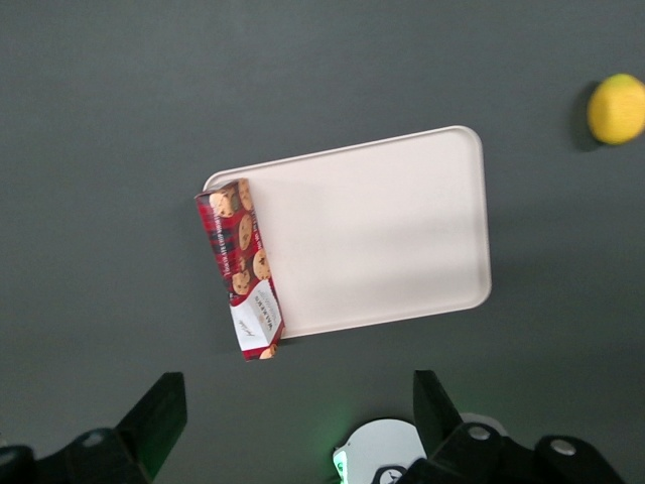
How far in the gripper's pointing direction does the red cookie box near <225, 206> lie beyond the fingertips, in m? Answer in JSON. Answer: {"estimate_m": 0.252}
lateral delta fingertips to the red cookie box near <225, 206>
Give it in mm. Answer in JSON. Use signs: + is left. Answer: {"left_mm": 90}
